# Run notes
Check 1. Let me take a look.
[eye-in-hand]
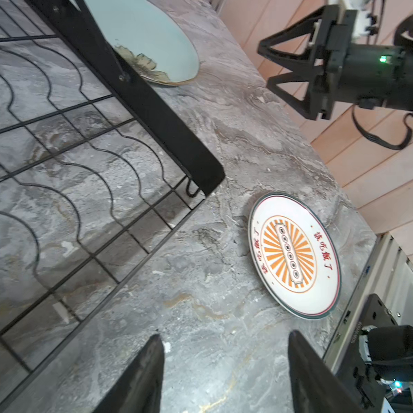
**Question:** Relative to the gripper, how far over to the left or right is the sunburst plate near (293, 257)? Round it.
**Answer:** I need to move sideways to line up with the sunburst plate near (293, 257), and the move is 4 inches to the right.

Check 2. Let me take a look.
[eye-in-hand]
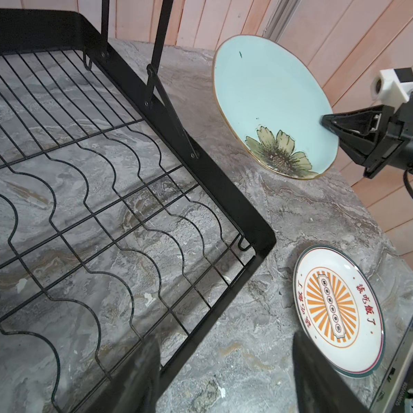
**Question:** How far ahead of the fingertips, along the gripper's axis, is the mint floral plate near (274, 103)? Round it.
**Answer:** In the pointing direction, the distance still to close between the jaws and the mint floral plate near (274, 103) is 11 inches.

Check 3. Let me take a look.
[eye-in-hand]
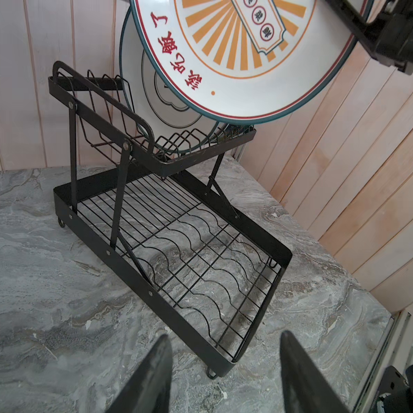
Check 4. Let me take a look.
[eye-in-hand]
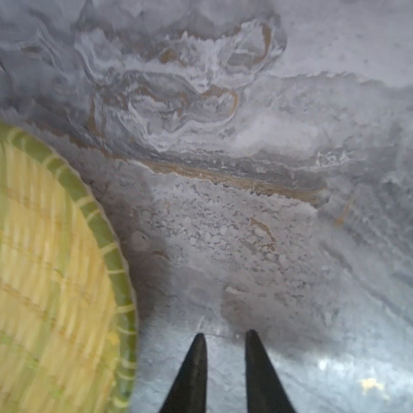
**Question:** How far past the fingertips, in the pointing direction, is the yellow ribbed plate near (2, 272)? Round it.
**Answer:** Moving straight along its axis, the tool tip reaches the level of the yellow ribbed plate near (2, 272) after 2 inches.

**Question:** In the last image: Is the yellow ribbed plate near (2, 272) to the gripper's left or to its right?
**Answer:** To reach the yellow ribbed plate near (2, 272), the hand has to go left.

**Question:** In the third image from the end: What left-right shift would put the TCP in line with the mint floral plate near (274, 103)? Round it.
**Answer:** The horizontal offset in the image from the tool tip to the mint floral plate near (274, 103) is 3 inches to the right.

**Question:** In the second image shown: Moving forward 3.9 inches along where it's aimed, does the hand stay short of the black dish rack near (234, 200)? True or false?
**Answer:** true

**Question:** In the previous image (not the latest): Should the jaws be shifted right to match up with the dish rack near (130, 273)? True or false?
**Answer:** false

